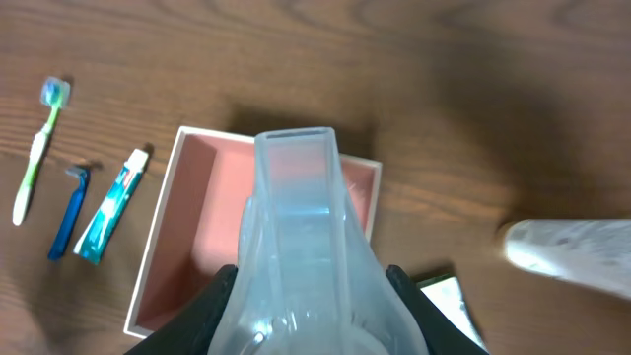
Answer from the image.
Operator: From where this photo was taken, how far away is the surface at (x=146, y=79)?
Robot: Around 41.2 centimetres.
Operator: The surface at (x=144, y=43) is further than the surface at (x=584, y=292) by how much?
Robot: 9.4 centimetres, approximately.
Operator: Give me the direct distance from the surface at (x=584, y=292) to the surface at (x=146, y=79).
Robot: I'd say 55.9 centimetres.
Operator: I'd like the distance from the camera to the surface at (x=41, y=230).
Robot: It's about 39.2 centimetres away.
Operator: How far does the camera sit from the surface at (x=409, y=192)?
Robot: I'd estimate 35.8 centimetres.
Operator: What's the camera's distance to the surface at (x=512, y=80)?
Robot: Depth: 36.7 centimetres.
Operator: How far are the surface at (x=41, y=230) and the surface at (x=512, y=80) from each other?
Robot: About 59.4 centimetres.
